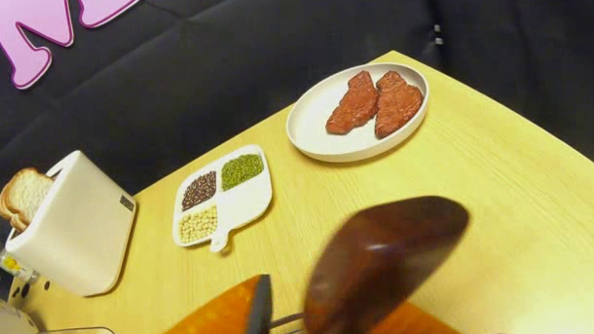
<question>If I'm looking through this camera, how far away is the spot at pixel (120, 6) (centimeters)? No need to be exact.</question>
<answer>43 cm</answer>
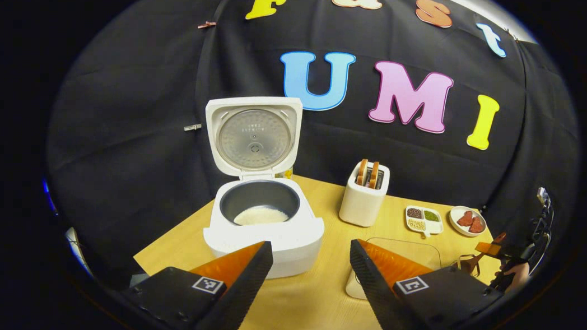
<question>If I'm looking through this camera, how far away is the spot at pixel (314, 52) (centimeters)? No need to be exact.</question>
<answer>63 cm</answer>
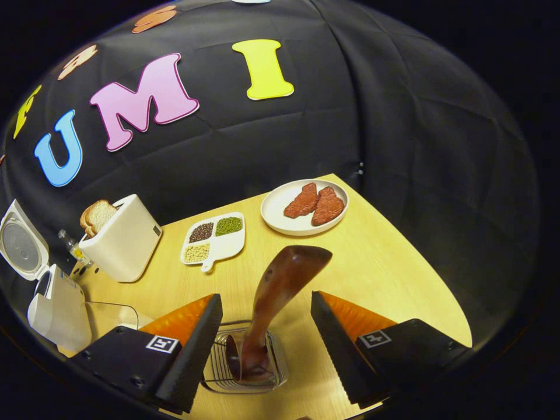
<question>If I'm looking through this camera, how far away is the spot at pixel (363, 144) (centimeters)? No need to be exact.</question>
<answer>68 cm</answer>
